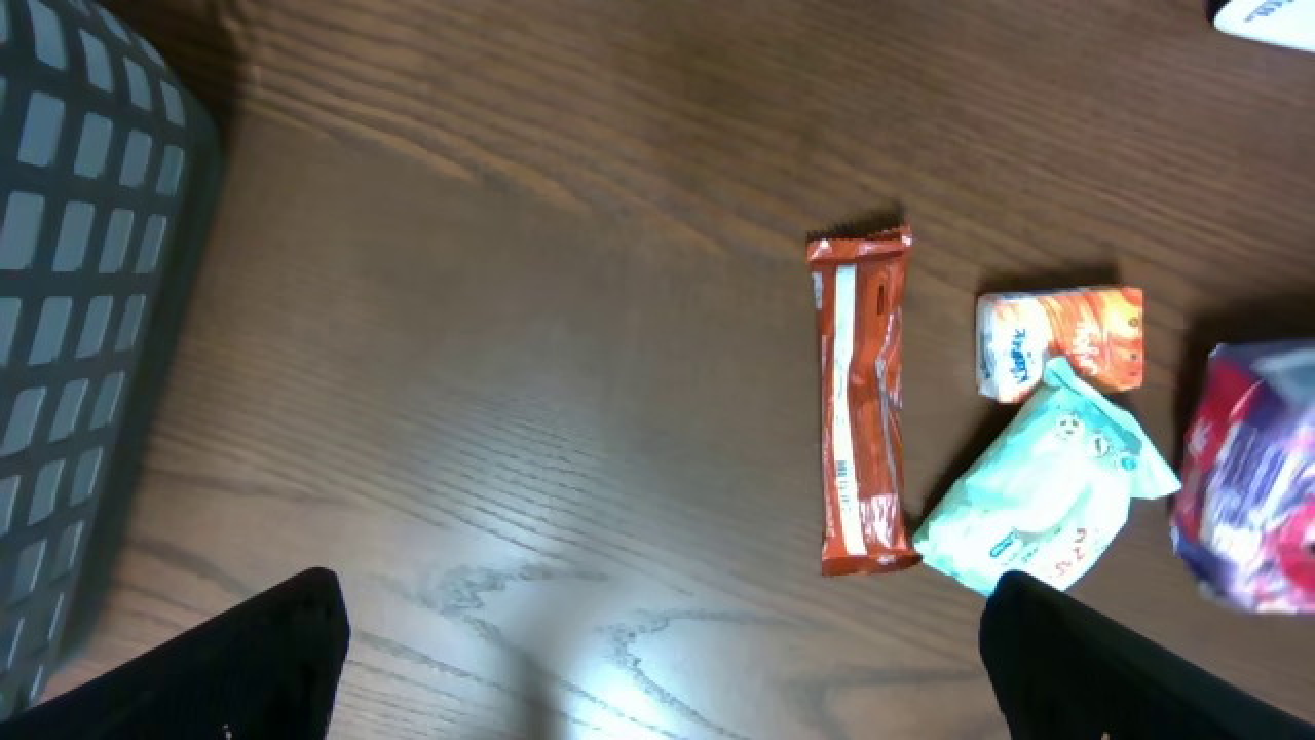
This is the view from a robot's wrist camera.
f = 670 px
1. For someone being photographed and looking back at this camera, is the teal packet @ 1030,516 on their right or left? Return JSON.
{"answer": "left"}
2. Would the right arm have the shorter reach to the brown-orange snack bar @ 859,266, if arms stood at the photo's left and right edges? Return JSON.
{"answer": "yes"}
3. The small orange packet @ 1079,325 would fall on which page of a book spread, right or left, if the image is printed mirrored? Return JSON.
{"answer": "left"}
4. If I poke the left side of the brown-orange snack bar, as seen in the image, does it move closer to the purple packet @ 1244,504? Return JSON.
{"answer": "yes"}
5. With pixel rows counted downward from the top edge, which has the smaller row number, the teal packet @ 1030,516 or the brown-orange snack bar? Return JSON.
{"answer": "the brown-orange snack bar"}
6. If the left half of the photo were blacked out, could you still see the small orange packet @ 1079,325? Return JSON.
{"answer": "yes"}
